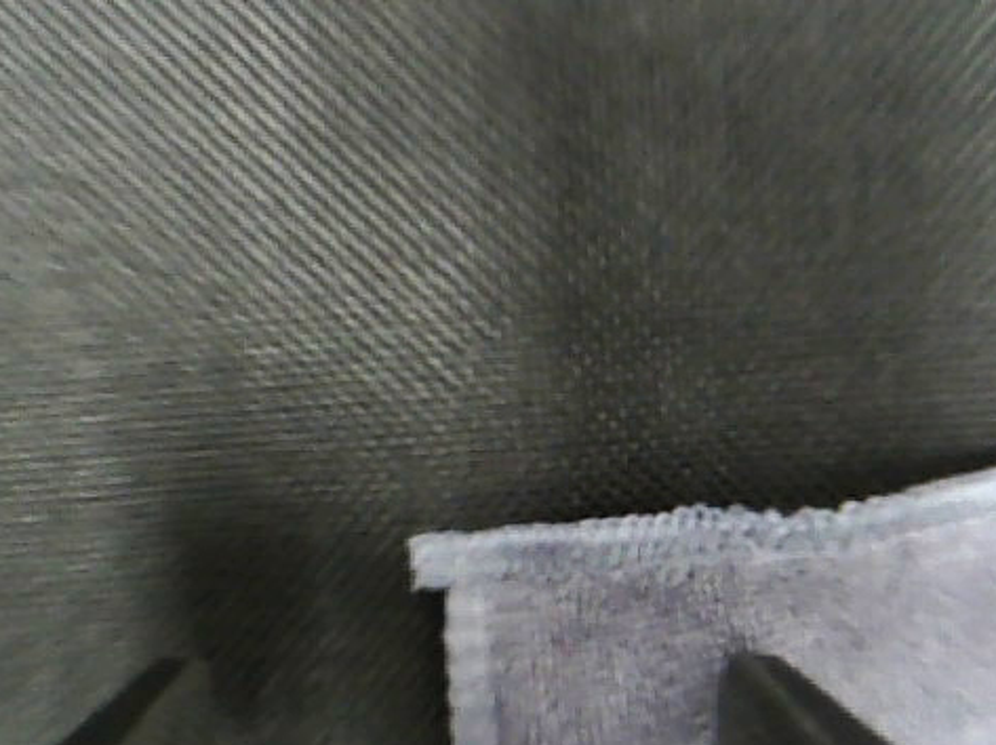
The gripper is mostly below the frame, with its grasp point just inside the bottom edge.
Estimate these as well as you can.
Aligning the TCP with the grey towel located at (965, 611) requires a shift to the right.
